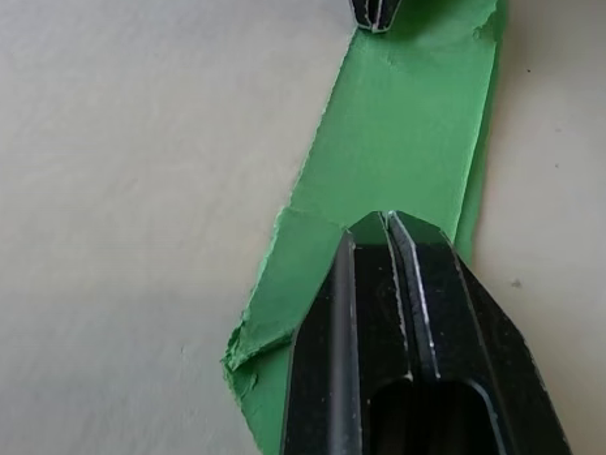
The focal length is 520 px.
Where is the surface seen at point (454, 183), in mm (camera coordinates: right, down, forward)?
(33, -10, 110)

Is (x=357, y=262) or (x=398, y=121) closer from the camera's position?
(x=357, y=262)

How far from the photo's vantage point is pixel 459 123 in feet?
0.380

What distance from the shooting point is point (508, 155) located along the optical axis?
113 mm

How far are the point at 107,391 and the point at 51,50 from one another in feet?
0.304

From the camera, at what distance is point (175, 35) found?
138 millimetres

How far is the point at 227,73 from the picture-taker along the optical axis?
5.13 inches

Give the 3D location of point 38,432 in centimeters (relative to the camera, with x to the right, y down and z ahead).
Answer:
(-4.8, 3.7, 10.0)

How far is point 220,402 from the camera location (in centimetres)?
9.7

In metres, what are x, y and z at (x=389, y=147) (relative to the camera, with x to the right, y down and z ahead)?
(0.020, -0.018, 0.115)

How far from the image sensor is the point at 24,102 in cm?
13.3

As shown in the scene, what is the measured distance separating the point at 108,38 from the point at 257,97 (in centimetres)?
4.8

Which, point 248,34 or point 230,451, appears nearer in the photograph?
point 230,451

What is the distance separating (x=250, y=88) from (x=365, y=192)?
0.041 metres

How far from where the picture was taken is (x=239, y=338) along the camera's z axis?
0.100 metres

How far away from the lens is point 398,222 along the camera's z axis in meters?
0.088

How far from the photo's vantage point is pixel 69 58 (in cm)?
13.8

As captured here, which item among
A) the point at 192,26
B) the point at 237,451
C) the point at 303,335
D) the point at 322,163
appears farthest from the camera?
the point at 192,26

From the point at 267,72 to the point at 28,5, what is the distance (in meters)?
0.076

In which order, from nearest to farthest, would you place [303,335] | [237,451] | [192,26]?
[303,335]
[237,451]
[192,26]

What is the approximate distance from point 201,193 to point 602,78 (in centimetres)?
10.2

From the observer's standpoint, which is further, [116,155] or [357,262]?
[116,155]

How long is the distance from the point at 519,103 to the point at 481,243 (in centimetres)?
3.8
